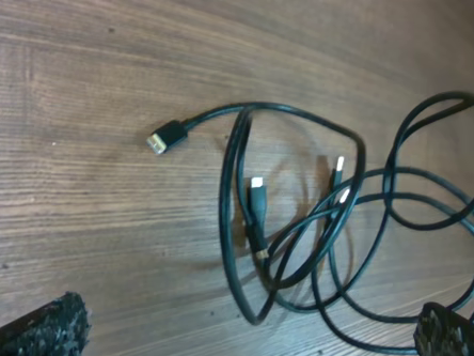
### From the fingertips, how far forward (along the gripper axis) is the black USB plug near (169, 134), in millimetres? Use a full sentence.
Depth-wise, along the approach, the black USB plug near (169, 134) lies in front of the fingers by 149 millimetres.

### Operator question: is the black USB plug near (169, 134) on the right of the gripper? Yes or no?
no

